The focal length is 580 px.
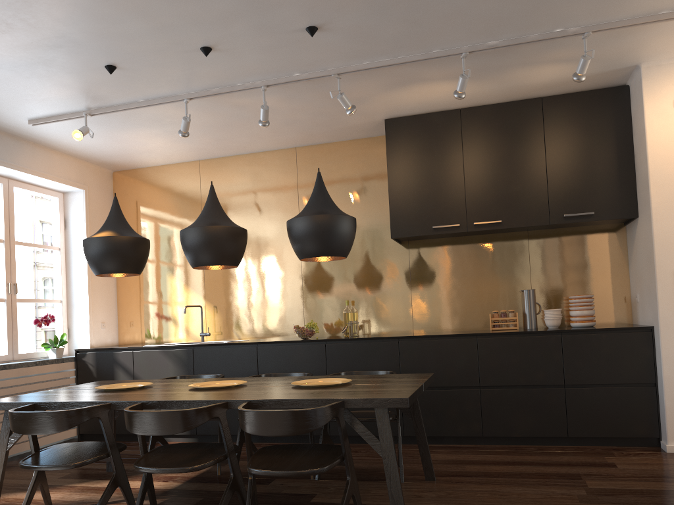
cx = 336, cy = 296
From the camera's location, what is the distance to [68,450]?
322cm

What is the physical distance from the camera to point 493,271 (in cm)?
527

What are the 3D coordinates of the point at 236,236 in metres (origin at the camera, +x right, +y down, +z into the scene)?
(-0.60, -0.36, 3.48)

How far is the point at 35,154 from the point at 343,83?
300 centimetres

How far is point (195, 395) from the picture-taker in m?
3.18

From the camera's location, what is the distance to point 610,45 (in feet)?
12.7

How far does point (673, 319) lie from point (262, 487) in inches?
121

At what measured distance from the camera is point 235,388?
340cm

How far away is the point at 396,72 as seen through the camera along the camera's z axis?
13.6 ft

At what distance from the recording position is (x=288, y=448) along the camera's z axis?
9.79 ft

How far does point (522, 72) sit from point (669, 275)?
1.79 metres

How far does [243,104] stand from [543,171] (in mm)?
2469

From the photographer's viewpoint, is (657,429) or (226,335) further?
(226,335)

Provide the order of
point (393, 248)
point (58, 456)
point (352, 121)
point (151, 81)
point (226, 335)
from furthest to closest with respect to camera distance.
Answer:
point (226, 335) > point (393, 248) > point (352, 121) > point (151, 81) > point (58, 456)

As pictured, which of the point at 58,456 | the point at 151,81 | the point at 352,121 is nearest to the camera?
the point at 58,456

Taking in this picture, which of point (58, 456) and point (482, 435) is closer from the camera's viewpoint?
point (58, 456)

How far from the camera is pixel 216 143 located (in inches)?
219

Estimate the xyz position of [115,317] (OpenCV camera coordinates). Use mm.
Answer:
(-2392, 227, 6286)

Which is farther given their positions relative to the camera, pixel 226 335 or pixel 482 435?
pixel 226 335

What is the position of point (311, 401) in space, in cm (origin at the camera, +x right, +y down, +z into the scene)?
(-13, 51, 281)

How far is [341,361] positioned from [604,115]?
9.50 feet

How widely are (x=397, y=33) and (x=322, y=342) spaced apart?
2.50 meters

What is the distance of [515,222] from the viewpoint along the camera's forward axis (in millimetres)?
4776
